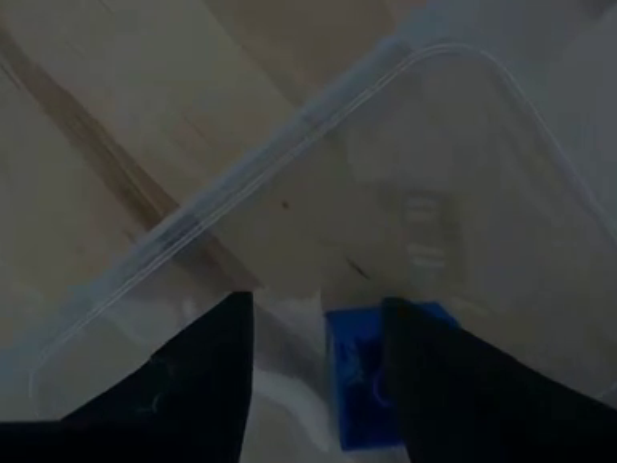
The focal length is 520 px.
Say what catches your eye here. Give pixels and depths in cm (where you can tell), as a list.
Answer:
- clear container (510, 279)
- small blue block (367, 398): 14.5 cm

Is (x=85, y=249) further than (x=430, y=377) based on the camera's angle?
Yes

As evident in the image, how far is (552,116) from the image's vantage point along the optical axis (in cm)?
15.3

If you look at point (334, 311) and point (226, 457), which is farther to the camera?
point (334, 311)

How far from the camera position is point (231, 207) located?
0.151 m

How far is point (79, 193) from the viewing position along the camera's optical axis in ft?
0.482

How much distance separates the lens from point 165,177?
148 mm

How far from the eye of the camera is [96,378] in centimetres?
15.8

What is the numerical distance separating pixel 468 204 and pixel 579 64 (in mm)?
49

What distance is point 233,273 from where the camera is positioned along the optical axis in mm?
154

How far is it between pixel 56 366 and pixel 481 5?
6.42 inches

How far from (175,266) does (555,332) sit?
0.386ft

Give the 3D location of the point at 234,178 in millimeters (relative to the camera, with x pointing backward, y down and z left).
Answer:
(-149, -15, 22)

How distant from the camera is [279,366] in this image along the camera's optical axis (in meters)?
0.161

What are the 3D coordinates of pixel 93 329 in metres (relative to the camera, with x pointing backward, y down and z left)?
(-0.155, 0.030, 0.066)

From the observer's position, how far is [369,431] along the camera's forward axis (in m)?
0.146

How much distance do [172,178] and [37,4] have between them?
0.060m
